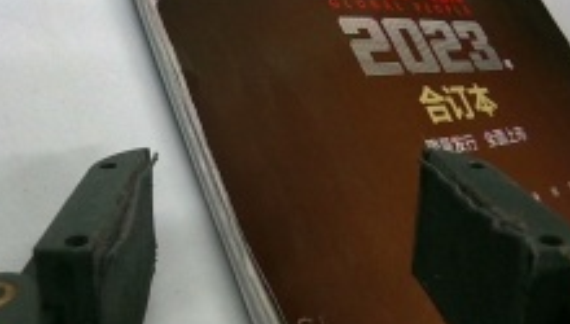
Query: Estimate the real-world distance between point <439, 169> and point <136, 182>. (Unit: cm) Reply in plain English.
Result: Point <439, 169> and point <136, 182> sit about 5.0 centimeters from each other.
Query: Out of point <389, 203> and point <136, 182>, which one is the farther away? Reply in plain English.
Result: Between point <389, 203> and point <136, 182>, the greater distance from the camera belongs to point <389, 203>.
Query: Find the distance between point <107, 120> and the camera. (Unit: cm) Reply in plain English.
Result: The distance between the lens and point <107, 120> is 12.4 centimeters.
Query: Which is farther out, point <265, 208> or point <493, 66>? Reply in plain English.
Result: Between point <265, 208> and point <493, 66>, the one lying at greater depth is point <493, 66>.
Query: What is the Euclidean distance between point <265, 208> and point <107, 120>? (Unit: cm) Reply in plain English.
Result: The distance of point <265, 208> from point <107, 120> is about 4.1 centimeters.
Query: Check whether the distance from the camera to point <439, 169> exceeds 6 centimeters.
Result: yes
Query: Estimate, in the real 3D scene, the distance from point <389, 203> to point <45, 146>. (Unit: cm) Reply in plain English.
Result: The actual distance between point <389, 203> and point <45, 146> is close to 9.0 centimeters.
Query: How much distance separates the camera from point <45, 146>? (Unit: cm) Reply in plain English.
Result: The z-distance from the camera to point <45, 146> is 11.4 centimeters.
